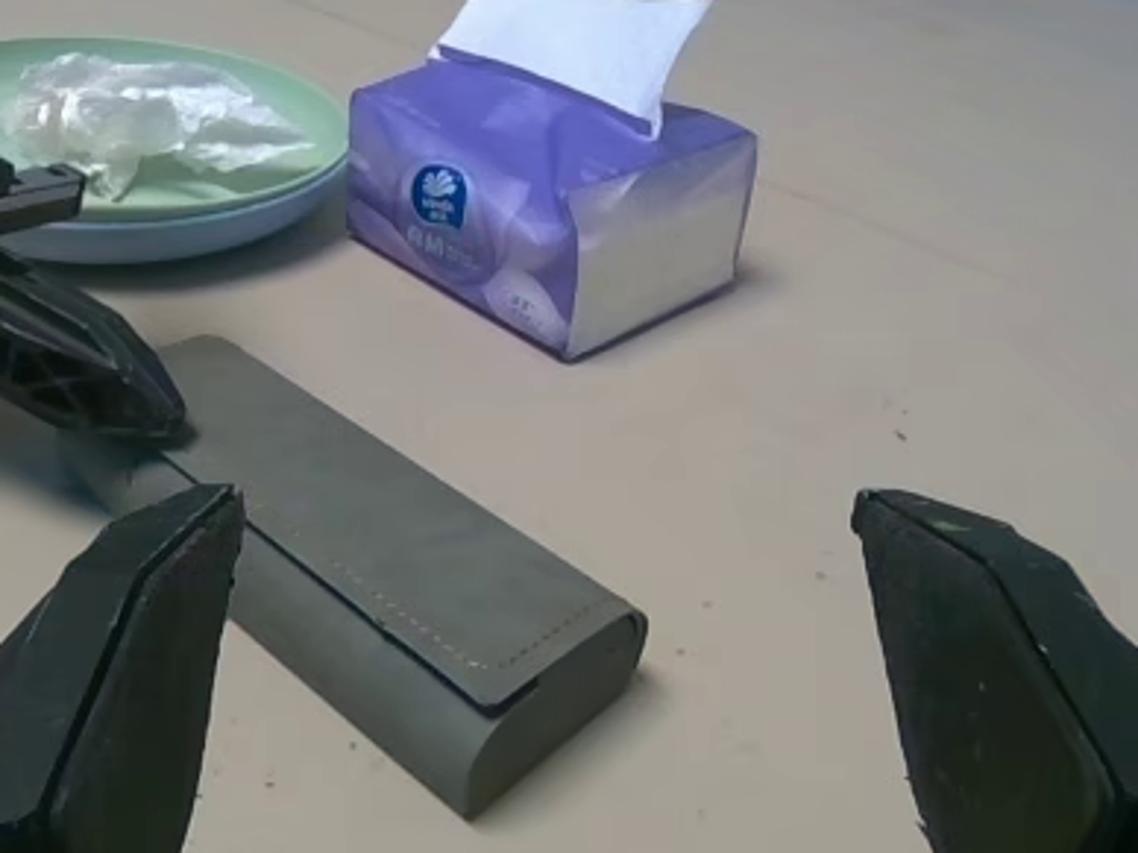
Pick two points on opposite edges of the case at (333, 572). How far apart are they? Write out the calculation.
True span ≈ 5.7 cm
Endpoints: (267, 652), (421, 467)
Span in pixels = √((421 − 267)² + (652 − 467)²) = 241 px
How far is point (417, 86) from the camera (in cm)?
41.6
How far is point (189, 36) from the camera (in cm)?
64.8
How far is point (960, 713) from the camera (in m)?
0.097
